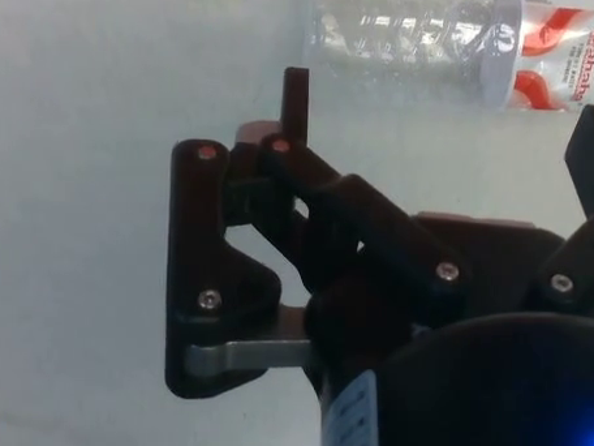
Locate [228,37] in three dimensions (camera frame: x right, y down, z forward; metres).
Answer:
(-0.039, -0.105, 0.453)

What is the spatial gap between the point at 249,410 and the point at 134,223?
0.640ft

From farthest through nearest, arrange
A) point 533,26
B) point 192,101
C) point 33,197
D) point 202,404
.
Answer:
point 202,404, point 33,197, point 192,101, point 533,26

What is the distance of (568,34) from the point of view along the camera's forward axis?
390 mm

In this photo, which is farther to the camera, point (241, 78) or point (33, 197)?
point (33, 197)

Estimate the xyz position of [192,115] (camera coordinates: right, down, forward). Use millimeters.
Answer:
(-63, -65, 483)

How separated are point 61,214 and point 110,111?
0.09 metres

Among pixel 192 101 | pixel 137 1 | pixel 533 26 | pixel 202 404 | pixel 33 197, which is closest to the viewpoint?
pixel 533 26

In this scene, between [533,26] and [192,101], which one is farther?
[192,101]

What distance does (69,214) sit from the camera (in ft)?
1.73

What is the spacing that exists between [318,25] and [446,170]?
0.15m

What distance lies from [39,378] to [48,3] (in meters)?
0.30

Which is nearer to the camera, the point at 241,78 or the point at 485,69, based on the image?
the point at 485,69

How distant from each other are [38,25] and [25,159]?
0.09m

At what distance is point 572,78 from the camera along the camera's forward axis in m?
0.40

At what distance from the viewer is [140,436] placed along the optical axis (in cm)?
65.6

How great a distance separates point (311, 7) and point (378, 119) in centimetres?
8.7

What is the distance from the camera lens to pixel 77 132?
1.613 feet

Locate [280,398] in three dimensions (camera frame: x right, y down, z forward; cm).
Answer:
(-1.3, 13.8, 62.8)

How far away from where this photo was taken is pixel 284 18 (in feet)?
1.46

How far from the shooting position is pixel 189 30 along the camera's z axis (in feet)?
1.48

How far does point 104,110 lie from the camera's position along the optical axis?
482 mm

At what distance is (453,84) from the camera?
41.5 cm
